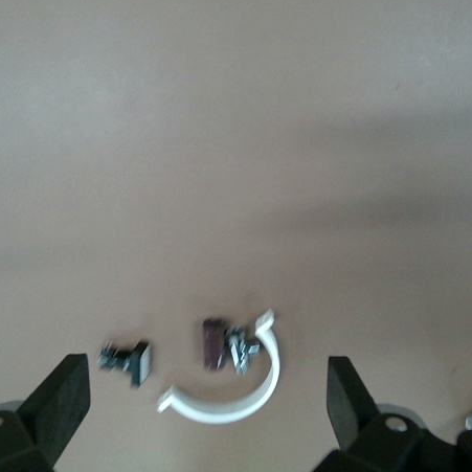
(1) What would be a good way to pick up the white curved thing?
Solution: Grip it gently across its thin band so that it doesn't bend or slip.
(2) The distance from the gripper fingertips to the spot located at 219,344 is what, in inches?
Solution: 14.0 inches
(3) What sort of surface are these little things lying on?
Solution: A plain, smooth beige-grey surface
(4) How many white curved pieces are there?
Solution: There is one white curved piece.
